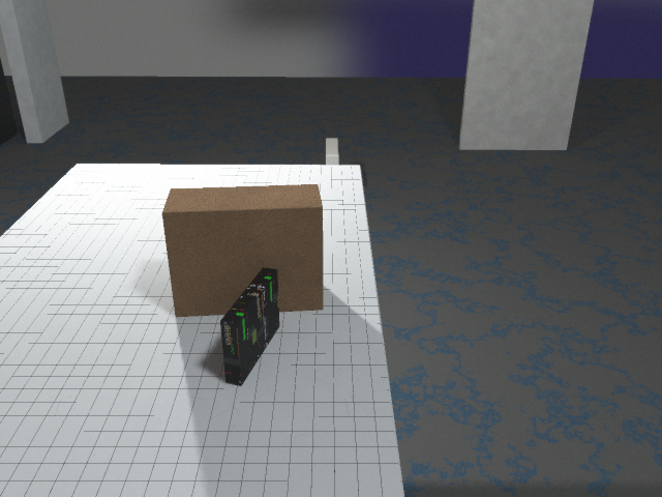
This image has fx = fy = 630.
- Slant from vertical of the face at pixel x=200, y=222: 0 deg
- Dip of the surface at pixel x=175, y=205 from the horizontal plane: 0 deg
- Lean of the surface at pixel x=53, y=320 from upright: 90 deg
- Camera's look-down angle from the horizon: 27 deg
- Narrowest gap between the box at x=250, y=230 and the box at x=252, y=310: 0.027m
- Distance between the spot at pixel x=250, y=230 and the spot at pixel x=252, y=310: 0.115m
